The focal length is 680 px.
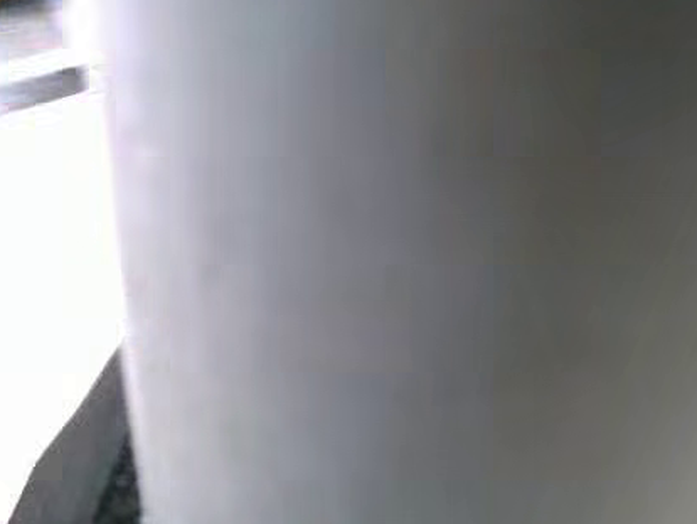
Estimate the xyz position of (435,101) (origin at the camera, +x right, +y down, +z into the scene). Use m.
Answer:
(0.005, -0.009, 0.037)

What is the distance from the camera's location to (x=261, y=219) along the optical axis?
43mm

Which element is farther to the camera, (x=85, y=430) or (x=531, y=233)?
(x=85, y=430)

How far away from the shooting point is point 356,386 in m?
0.048

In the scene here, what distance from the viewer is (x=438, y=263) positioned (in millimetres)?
42

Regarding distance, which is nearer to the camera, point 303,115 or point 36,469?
point 303,115

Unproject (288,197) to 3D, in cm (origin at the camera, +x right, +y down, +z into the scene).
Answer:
(-0.4, -0.4, 4.1)

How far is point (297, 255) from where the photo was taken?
0.043m

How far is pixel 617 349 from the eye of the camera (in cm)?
4.5

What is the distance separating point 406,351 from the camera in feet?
0.149

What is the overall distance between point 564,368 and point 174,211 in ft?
0.090

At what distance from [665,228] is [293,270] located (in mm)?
22

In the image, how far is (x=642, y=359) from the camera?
0.046 m

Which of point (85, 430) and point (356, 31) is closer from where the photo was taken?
point (356, 31)

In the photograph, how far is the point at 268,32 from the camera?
0.037m

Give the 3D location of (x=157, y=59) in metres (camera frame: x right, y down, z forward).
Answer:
(-0.012, -0.013, 0.041)

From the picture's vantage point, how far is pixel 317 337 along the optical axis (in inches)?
1.82
